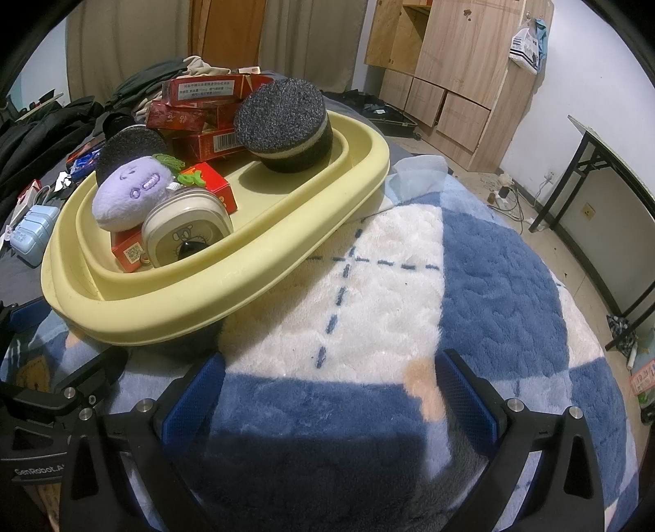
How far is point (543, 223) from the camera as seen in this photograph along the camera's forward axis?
3.918 feet

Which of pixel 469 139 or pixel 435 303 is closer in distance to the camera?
pixel 435 303

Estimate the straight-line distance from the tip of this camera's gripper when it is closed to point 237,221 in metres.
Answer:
0.102

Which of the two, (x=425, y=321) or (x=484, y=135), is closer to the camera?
(x=425, y=321)

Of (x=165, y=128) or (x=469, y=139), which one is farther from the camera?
(x=469, y=139)

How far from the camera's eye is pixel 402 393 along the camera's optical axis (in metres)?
0.101

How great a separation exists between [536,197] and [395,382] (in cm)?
196.9

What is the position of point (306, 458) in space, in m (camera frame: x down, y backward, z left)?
(0.070, -0.082, 0.009)

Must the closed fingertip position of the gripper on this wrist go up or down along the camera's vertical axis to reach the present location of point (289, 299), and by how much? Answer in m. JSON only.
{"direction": "up", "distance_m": 0.028}

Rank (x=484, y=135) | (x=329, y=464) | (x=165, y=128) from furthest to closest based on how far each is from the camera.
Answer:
1. (x=484, y=135)
2. (x=165, y=128)
3. (x=329, y=464)

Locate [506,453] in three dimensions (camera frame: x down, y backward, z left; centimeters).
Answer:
(4.7, -4.4, -4.9)

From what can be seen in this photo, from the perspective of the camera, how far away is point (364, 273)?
5.38 inches

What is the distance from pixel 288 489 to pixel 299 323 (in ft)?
0.248

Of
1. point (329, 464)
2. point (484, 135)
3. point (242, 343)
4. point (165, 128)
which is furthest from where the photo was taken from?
point (484, 135)

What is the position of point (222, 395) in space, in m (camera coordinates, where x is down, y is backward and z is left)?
(0.049, -0.094, 0.046)

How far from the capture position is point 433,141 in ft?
4.968

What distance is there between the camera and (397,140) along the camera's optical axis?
4.846 feet

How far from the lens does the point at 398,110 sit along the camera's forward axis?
5.462ft

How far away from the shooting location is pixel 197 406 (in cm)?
7.7

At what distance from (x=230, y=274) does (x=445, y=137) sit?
1.850 m

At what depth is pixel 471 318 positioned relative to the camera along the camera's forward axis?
12.3 cm

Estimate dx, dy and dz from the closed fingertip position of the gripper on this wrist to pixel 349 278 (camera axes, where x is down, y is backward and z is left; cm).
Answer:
(-3.8, -0.5, -1.0)

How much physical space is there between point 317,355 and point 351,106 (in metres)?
1.808

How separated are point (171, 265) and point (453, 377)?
13.3 cm

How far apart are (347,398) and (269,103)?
0.667ft

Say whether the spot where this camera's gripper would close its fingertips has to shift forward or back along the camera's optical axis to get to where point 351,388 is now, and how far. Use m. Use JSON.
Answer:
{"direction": "back", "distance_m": 0.028}

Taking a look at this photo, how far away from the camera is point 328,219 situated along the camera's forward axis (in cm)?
11.7
